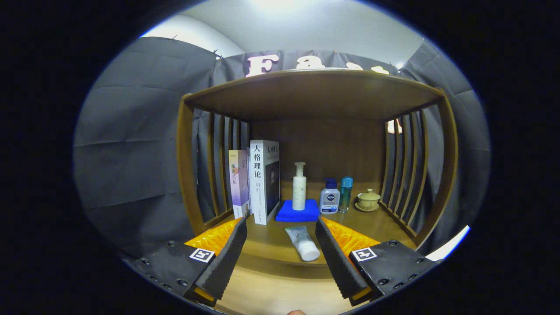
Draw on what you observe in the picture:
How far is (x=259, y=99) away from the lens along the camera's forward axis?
30.5cm

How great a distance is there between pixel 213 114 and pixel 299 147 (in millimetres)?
332

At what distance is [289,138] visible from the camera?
54.2 centimetres

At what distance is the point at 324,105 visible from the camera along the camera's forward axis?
34.3 cm

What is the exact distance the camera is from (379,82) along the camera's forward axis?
0.171 m

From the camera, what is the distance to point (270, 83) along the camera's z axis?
22.3cm

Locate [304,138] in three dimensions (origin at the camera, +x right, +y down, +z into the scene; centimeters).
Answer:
(7.9, -10.9, 53.0)

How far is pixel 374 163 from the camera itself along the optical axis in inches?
18.62

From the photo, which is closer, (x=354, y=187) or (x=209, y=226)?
(x=209, y=226)

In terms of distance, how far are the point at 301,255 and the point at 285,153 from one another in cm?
41.2

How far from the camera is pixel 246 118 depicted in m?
0.482

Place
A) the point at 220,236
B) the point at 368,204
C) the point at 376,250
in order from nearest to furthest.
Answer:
the point at 376,250
the point at 220,236
the point at 368,204

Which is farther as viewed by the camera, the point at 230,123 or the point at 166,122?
the point at 166,122

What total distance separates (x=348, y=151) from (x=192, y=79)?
112.3 cm

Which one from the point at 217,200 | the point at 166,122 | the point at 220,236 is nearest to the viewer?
the point at 220,236

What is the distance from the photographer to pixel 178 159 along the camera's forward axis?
245mm

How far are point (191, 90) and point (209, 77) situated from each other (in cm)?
24.3

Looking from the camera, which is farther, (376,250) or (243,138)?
(243,138)

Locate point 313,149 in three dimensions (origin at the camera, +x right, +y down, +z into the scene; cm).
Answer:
(11.3, -5.8, 52.7)

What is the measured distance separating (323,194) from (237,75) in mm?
1076

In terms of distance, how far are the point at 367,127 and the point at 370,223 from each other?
15.32 inches

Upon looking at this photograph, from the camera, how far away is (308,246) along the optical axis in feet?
0.758

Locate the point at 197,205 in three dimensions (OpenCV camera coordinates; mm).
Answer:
(-208, 118, 288)
